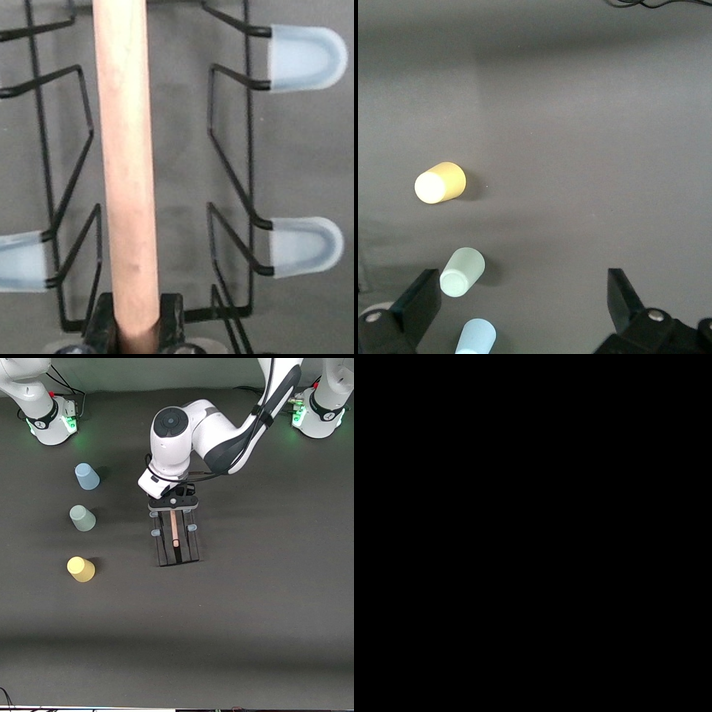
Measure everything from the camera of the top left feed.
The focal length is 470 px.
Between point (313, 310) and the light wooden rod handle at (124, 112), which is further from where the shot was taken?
point (313, 310)

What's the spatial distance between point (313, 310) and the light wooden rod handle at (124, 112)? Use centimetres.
28.0 centimeters

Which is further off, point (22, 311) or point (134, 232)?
point (22, 311)

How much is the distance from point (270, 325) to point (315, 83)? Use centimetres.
24.1 centimeters

